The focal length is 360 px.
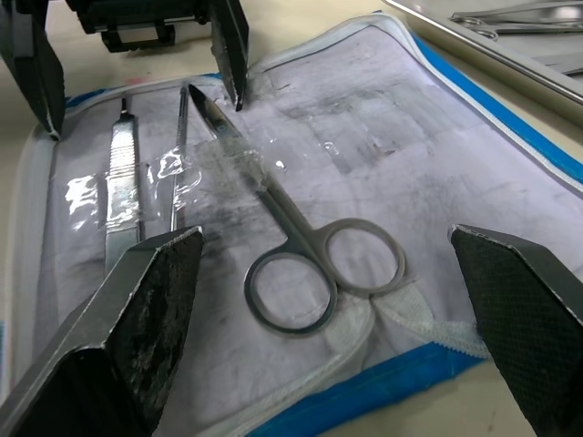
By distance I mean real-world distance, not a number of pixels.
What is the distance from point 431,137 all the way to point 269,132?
2.47 inches

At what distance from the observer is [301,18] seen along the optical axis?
221 millimetres

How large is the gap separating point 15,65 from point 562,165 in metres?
0.20

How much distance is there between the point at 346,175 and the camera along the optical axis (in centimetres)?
12.6

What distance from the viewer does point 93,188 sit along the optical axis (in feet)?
0.40

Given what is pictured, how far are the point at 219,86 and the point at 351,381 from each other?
0.457 ft

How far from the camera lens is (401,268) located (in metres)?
0.10

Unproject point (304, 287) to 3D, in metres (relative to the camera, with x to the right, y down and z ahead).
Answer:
(0.004, 0.020, 0.100)

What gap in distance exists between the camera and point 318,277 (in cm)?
10.1

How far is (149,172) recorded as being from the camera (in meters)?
0.12

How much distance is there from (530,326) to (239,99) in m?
0.13

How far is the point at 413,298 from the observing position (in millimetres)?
96

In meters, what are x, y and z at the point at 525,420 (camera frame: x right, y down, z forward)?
(0.051, 0.045, 0.077)

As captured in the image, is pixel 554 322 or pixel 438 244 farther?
pixel 438 244

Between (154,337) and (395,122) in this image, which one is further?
(395,122)

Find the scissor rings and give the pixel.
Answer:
(301, 272)

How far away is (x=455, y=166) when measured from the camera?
125 mm
